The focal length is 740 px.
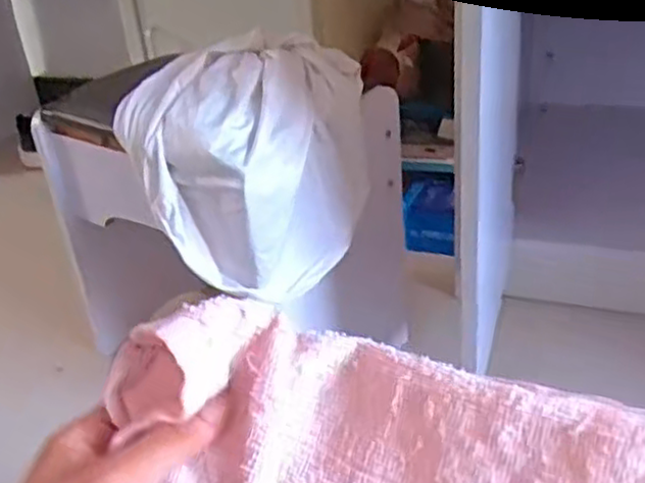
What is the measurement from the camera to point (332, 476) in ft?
0.903

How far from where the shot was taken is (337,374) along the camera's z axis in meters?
0.286

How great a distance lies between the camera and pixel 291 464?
0.924ft

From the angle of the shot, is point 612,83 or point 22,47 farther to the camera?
point 22,47

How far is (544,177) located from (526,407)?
1.324 meters

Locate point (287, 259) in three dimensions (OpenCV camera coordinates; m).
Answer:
(-0.036, 0.018, 0.748)

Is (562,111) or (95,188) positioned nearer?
(95,188)

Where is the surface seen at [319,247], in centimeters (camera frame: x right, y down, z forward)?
(-0.3, 0.6, 76.4)

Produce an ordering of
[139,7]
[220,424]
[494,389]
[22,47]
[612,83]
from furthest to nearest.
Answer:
[22,47], [612,83], [139,7], [220,424], [494,389]

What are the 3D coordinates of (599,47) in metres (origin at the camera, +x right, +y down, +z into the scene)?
(0.519, -0.365, 1.420)

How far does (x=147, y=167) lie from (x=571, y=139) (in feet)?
3.281

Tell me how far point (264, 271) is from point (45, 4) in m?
1.373

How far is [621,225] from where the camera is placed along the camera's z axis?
144.9 centimetres

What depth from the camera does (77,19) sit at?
1.826 metres

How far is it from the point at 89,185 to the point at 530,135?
0.894 m

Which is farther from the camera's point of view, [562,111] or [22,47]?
[22,47]

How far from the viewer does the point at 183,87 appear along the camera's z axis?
74.9cm

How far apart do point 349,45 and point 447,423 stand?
1.098 meters

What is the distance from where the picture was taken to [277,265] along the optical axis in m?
0.742

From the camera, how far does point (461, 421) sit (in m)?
0.252

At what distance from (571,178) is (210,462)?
1340 millimetres

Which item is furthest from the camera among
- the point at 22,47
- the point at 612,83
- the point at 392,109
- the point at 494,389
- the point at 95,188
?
the point at 22,47

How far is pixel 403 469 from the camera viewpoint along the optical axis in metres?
0.263
